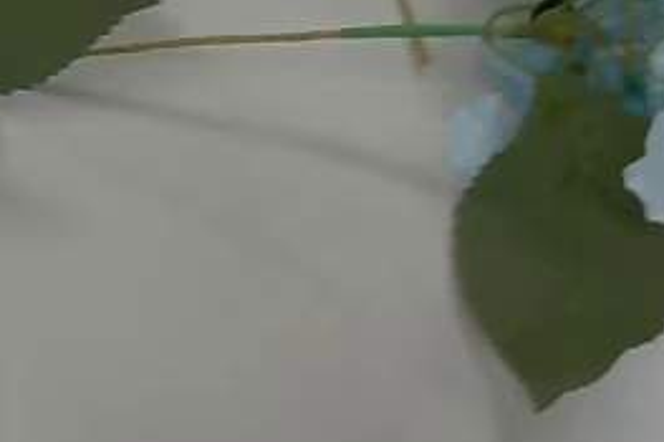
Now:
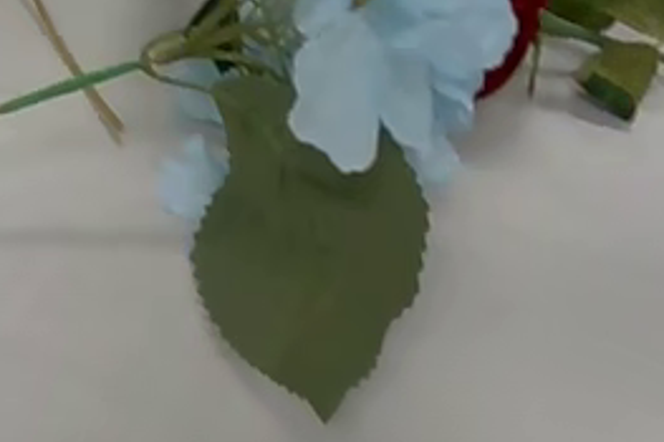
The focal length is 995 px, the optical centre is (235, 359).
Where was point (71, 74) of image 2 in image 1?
out of view
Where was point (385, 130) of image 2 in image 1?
out of view
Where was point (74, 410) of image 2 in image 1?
[322, 326]
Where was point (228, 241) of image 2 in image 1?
[496, 209]
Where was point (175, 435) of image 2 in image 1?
[400, 374]
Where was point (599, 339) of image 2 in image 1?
out of view
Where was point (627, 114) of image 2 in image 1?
out of view
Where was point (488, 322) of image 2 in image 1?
out of view
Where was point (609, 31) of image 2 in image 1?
out of view
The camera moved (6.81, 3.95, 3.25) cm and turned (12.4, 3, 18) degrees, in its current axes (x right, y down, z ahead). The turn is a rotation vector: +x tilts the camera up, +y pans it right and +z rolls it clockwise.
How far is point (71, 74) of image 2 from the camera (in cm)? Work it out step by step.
Same point in image 1: out of view, so can't triangulate
Depth by eye ≈ 37.3 cm
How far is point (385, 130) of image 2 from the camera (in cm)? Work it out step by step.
Same point in image 1: out of view, so can't triangulate
Depth by eye ≈ 28.6 cm
